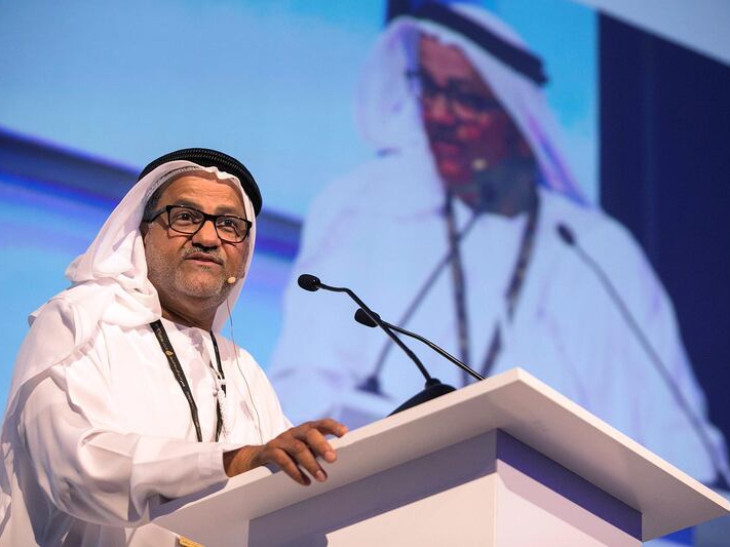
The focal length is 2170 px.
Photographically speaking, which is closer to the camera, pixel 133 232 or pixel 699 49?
pixel 133 232

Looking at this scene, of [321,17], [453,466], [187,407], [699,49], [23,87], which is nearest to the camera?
[453,466]

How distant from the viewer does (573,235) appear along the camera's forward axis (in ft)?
31.8

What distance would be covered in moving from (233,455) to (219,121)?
14.4 ft

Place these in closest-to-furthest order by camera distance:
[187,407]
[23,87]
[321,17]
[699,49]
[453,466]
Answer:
[453,466], [187,407], [23,87], [321,17], [699,49]

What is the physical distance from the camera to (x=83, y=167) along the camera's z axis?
24.6ft

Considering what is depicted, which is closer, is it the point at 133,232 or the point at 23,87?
the point at 133,232

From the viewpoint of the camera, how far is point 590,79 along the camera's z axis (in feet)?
33.8

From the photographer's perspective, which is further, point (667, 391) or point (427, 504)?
point (667, 391)

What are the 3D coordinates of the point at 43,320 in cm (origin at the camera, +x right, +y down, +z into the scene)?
(-75, 11, 506)

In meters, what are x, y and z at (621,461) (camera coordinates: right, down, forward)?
(0.44, 0.32, 3.72)

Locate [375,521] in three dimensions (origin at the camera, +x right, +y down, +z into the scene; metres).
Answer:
(0.02, 0.43, 3.72)

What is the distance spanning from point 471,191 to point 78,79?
2.23 metres

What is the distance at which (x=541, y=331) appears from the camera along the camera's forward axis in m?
9.25

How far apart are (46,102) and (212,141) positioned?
0.77 m

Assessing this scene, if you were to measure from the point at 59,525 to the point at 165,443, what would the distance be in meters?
0.82

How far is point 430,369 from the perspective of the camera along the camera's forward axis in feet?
27.7

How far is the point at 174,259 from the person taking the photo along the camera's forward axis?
591cm

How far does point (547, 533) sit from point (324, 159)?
510 centimetres

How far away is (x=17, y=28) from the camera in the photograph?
24.7 ft

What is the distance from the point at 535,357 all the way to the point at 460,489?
5.62m

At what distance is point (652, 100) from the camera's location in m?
10.7

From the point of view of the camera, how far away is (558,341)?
9297mm
